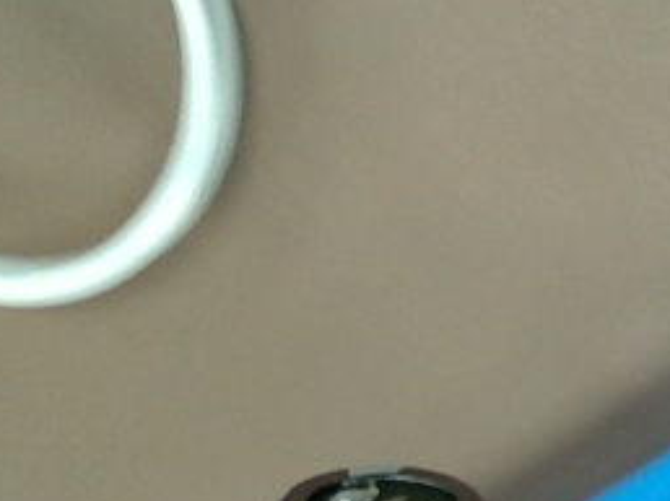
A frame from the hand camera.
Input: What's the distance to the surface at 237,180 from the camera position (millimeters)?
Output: Around 359 millimeters.
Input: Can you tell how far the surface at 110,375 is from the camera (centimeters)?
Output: Roughly 39.1 centimeters.
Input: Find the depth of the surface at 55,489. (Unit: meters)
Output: That's 0.410 meters.
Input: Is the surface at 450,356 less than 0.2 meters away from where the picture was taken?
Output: no
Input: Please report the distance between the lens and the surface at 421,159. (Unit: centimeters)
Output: Looks like 34.2 centimeters.
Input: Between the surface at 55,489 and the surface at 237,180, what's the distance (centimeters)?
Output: Best guess: 15.1 centimeters.
